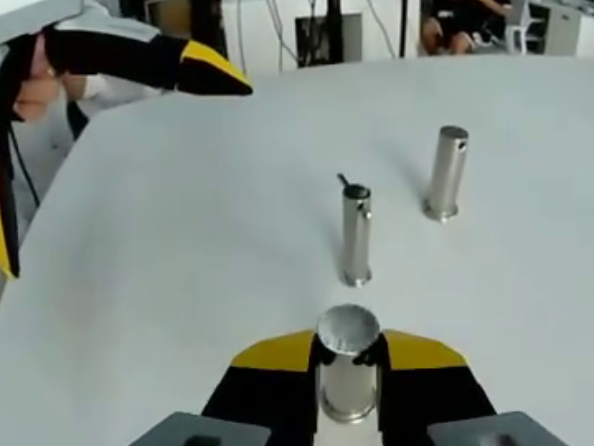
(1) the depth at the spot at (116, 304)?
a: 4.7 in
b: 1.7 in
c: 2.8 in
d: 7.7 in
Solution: d
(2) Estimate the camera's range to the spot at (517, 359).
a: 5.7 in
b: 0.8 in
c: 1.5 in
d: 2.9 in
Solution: a
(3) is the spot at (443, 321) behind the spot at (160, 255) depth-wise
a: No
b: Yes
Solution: a
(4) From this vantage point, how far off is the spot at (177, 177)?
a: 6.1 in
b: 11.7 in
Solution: b
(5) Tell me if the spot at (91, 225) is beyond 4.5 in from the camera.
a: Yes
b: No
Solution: a
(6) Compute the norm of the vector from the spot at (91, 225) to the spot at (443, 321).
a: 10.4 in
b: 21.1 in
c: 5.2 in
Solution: a
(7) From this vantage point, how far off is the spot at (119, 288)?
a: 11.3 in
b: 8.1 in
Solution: b
